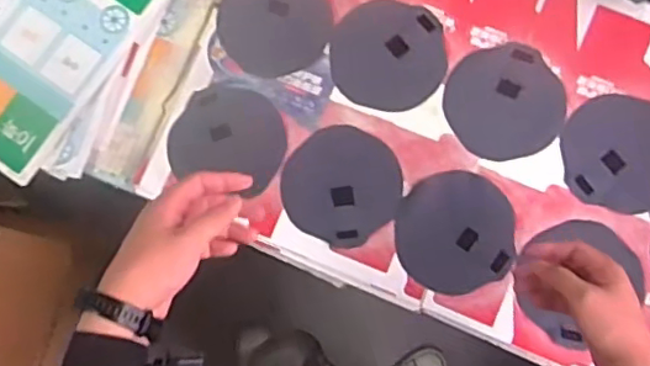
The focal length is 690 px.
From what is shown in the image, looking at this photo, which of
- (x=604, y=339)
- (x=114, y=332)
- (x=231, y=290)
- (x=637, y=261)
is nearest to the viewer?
(x=114, y=332)

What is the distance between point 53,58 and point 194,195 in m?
0.461

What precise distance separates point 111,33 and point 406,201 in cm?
45.4

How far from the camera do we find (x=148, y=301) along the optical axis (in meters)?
0.534

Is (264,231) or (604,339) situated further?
(264,231)

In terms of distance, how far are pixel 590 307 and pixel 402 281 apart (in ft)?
0.908

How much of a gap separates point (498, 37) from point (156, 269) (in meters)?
0.566

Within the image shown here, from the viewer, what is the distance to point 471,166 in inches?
34.65

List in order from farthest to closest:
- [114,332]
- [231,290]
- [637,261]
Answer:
[231,290] → [637,261] → [114,332]

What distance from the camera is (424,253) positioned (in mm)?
862

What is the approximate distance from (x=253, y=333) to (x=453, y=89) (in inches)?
37.94

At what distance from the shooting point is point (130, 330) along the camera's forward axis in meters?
0.522

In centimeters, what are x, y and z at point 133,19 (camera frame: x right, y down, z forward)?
(-25.9, -22.2, 93.4)

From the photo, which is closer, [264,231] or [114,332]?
[114,332]

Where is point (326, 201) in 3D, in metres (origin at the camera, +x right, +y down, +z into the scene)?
(0.002, 0.024, 0.878)

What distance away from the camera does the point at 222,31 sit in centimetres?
93.0

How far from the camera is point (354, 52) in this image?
906 millimetres

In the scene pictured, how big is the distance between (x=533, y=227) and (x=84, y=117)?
0.602m

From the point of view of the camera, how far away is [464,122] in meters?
0.890

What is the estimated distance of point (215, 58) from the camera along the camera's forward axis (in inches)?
36.38

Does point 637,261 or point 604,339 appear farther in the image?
point 637,261

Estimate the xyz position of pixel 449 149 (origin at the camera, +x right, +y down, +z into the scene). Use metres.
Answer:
(0.160, -0.043, 0.888)

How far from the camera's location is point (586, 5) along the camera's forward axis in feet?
2.937
